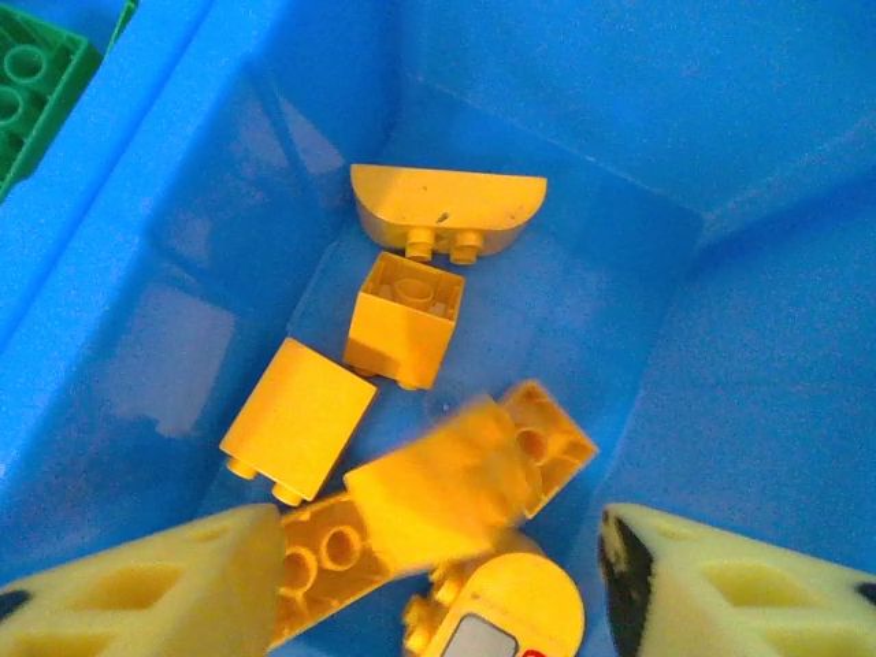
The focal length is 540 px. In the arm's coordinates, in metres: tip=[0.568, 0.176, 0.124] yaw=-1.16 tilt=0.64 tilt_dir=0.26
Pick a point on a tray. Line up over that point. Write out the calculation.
Tray: at (767, 274)
Spot straight below the gripper: (419, 499)
Offset right in the picture ≈ 0.102 m
Offset up in the picture ≈ 0.061 m
Picture right, in the arm's axes = (cos(yaw), sin(yaw)) = (cos(-1.16), sin(-1.16)) = (0.399, -0.917)
Picture up, in the arm's axes = (-sin(yaw), cos(yaw)) = (0.917, 0.399)
Move = offset right · picture right + offset up · picture up = 0.102 · (0.399, -0.917) + 0.061 · (0.917, 0.399) = (0.097, -0.069) m
New position = tip + move = (0.568, 0.176) + (0.097, -0.069) = (0.665, 0.107) m
Distance to move = √(0.097² + (-0.069)²) = 0.119 m
Lined up to begin with (within 0.02 m)? 0.119 ≥ 0.02, so no
